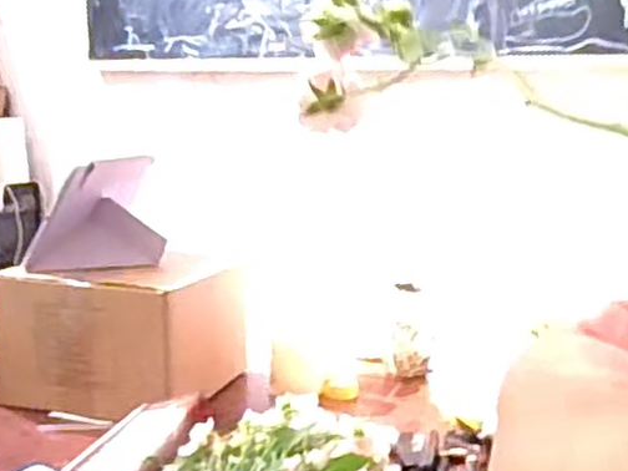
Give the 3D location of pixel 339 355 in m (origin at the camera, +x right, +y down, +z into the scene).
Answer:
(0.040, 0.186, 1.302)

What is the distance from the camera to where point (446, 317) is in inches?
52.19

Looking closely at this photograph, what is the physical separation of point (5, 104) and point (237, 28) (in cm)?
87.6

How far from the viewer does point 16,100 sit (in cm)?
251.1

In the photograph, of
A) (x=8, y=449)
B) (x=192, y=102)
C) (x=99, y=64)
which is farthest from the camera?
(x=99, y=64)

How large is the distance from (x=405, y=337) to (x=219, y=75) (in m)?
1.021

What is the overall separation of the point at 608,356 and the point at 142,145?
2.049 meters

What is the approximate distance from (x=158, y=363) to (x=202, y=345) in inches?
3.56

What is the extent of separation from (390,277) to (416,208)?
125 millimetres

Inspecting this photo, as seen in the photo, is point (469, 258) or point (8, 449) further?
point (469, 258)

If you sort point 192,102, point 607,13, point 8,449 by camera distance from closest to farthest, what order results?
point 8,449 → point 607,13 → point 192,102

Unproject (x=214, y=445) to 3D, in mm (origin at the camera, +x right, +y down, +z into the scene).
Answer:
(-110, 234, 933)

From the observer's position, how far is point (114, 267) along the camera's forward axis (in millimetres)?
1253

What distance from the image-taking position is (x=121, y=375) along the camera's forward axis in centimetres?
110.4

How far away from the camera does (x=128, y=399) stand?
1107mm

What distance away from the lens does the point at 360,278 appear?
135.3cm

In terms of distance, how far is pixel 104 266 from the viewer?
1248 mm

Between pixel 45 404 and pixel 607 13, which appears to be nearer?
pixel 45 404

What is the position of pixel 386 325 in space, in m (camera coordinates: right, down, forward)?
(0.115, 0.142, 1.324)

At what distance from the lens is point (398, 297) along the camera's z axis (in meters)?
1.343

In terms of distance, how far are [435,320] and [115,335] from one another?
19.81 inches

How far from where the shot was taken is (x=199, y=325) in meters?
1.171
